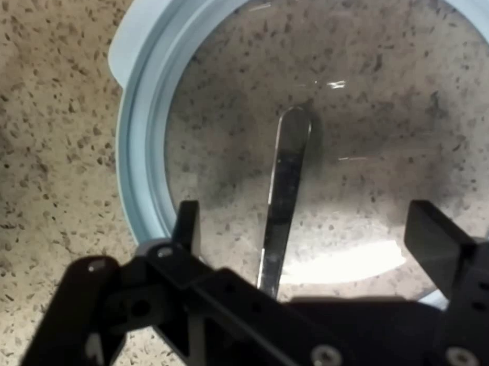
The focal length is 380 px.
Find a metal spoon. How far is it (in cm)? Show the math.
Pixel: (285, 188)
Edge pixels: (269, 197), (296, 201)
Size in pixels = √((296 - 269)² + (201 - 197)²) = 27 px
Actual size ≈ 1.3 cm
Distance from the camera = focal length × actual size / size in pixels = 380 × 1.3 / 27 = 18.3 cm
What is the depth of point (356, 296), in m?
0.181
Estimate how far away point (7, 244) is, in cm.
18.8
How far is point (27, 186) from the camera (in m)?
0.182
